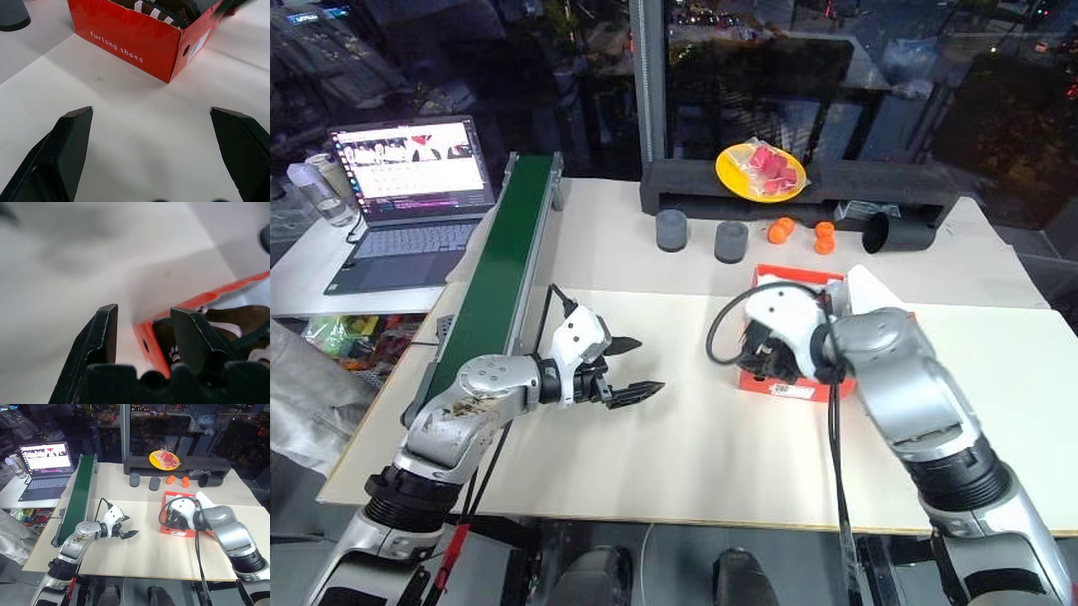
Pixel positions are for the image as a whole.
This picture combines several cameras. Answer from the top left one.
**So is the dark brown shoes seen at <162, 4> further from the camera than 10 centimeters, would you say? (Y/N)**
Y

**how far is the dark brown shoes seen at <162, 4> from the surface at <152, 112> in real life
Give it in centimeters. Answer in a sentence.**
Measured point to point, the surface at <152, 112> and the dark brown shoes seen at <162, 4> are 16.7 centimeters apart.

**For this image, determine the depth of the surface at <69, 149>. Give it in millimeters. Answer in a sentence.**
The surface at <69, 149> lies at roughly 68 millimeters from the camera.

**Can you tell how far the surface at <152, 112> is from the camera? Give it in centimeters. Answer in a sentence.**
The surface at <152, 112> is at a depth of 20.2 centimeters.

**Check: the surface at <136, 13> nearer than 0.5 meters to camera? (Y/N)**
Y

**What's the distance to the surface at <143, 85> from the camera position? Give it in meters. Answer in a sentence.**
Measured from the camera, the surface at <143, 85> is 0.234 meters away.

